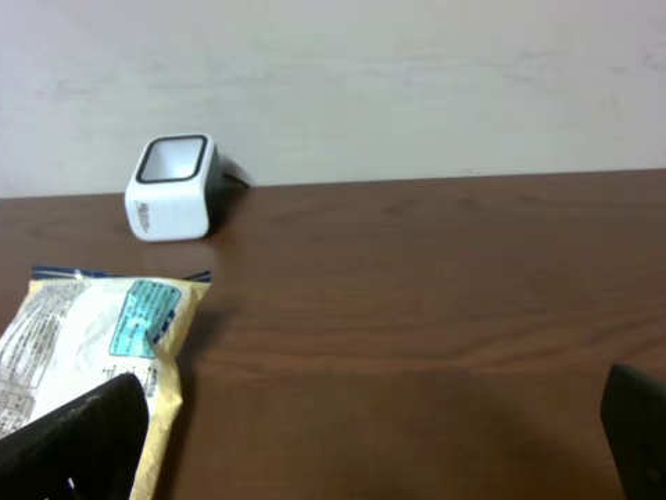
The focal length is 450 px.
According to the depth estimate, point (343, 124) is 57 centimetres from the camera.
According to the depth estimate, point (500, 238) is 45 centimetres from the camera.
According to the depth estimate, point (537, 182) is 55 centimetres from the camera.
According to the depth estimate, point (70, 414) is 8 centimetres from the camera.
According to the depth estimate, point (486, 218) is 49 centimetres from the camera.
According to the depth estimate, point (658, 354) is 30 centimetres from the camera.
